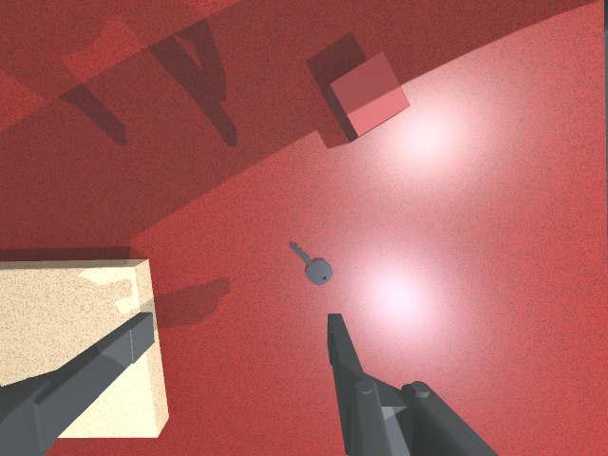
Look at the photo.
Measure how far the point at (222,191) and the key at (314,267) are from each other. Measure in millimeters.
As the crow flies, the point at (222,191) to the key at (314,267) is 118 mm.
How far does the box at (73,320) lie from the point of view of this shot, in millimeters?
Along the camera's viewing axis, the box at (73,320) is 280 mm out.
How do the block at (366,97) and the key at (314,267) compare, which is closer to the camera?
In the depth comparison of the block at (366,97) and the key at (314,267), the closer one is the block.
Tell me the distance from the viewpoint to the point at (117,14). Measure in millimeters.
Measured from the camera, the point at (117,14) is 254 mm away.
Please tell me the depth of the point at (217,194) as seen from the camera. Measure in millimeters.
In this image, the depth of the point at (217,194) is roughly 282 mm.
What's the camera's distance to the point at (491,241), in millimeters?
The distance from the camera to the point at (491,241) is 286 mm.
What's the depth of the point at (222,191) in this frame, in millimeters?
The point at (222,191) appears at a camera distance of 281 mm.
